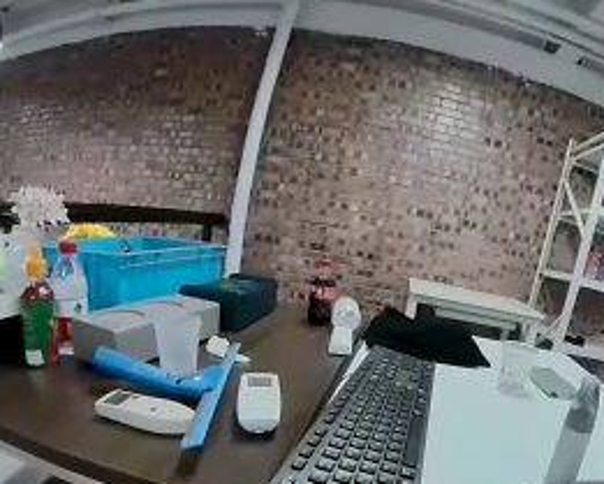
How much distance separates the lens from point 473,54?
2.277m

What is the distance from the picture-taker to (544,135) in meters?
2.150

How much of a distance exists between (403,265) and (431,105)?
1119 millimetres

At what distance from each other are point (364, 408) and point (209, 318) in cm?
39.3

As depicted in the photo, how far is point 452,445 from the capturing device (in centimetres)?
34.7

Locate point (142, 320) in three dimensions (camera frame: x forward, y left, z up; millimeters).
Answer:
(569, 251, -107)

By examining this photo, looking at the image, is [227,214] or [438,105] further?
[227,214]

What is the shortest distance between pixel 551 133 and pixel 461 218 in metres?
0.943

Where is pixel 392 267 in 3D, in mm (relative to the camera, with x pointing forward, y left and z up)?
(2375, -595, -158)

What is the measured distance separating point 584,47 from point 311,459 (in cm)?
278.7

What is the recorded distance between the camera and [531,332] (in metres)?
1.642

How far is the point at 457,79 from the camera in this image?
232.0 centimetres

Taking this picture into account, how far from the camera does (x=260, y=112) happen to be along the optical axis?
250.3 cm

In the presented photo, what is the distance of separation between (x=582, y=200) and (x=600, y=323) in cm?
98.1

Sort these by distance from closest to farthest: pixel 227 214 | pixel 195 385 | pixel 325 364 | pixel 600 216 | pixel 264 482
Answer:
pixel 264 482 < pixel 195 385 < pixel 325 364 < pixel 600 216 < pixel 227 214

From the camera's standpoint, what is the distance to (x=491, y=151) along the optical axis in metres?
2.242

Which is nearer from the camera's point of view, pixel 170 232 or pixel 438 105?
pixel 438 105

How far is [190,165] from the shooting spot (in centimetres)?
278.6

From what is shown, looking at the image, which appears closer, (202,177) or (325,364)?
(325,364)

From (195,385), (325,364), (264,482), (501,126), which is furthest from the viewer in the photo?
(501,126)

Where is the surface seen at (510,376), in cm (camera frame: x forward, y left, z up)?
(51.2, -35.9, -22.9)

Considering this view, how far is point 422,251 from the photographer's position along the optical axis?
2332 mm

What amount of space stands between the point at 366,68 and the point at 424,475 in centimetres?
262.7
